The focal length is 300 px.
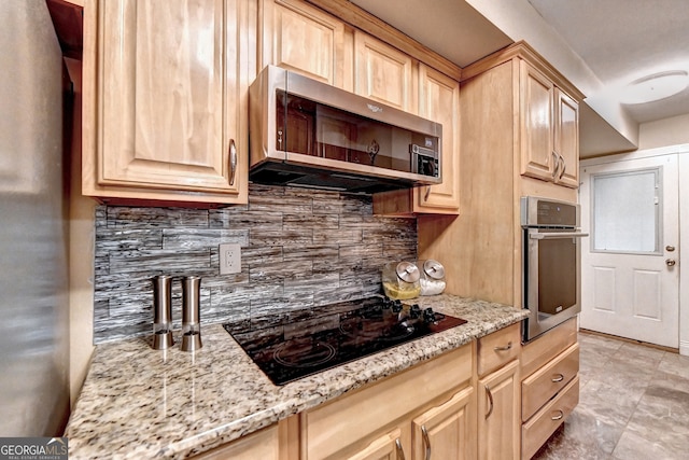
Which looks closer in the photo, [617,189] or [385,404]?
[385,404]

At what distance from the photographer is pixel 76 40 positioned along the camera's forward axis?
2.99 ft

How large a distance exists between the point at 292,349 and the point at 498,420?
3.40 feet

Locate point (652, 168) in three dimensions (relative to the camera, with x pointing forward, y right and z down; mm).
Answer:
(3295, 3375, -671)

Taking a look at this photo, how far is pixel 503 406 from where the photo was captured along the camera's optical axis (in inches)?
54.0

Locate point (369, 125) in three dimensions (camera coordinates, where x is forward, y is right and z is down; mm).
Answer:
(1180, 99, -409)

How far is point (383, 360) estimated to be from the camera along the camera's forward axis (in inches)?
36.3

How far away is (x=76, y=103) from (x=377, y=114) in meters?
1.04

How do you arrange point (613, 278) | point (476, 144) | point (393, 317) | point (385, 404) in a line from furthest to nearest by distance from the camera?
point (613, 278), point (476, 144), point (393, 317), point (385, 404)

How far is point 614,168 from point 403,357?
4.15 meters

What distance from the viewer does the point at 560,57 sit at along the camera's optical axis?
202 centimetres

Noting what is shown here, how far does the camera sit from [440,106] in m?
1.66

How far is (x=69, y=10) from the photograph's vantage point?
786 mm

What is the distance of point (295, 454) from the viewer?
2.51 feet

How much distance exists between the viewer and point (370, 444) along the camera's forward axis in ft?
2.96

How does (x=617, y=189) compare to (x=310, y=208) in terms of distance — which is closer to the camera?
(x=310, y=208)

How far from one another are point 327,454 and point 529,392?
126cm

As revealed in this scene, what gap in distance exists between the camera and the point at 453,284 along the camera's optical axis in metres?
1.80

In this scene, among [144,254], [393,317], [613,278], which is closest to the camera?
[144,254]

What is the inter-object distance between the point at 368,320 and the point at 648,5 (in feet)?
7.83

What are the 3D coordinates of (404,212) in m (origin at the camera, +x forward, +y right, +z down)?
(1.60, 0.32, -0.09)

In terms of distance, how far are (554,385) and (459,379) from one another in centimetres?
104

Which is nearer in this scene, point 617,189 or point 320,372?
point 320,372
